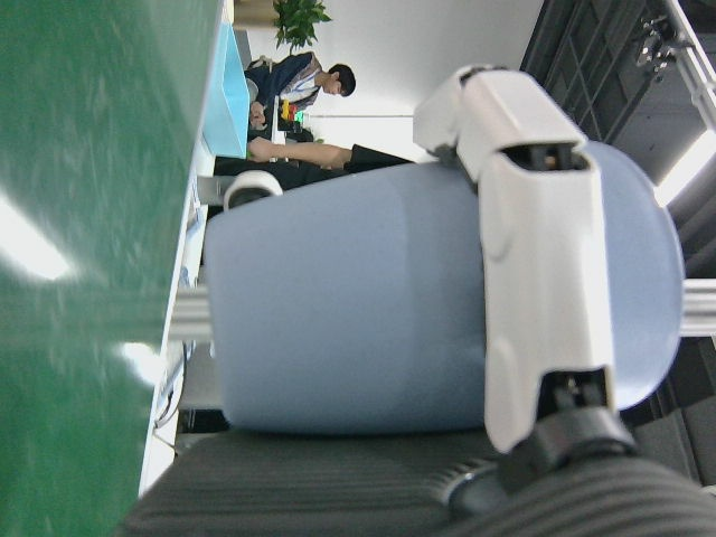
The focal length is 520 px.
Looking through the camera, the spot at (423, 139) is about 141 mm away.
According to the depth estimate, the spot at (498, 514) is 73 mm from the camera.
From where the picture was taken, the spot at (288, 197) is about 150 mm away.
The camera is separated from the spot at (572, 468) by 74 mm.
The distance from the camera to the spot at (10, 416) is 196 mm.
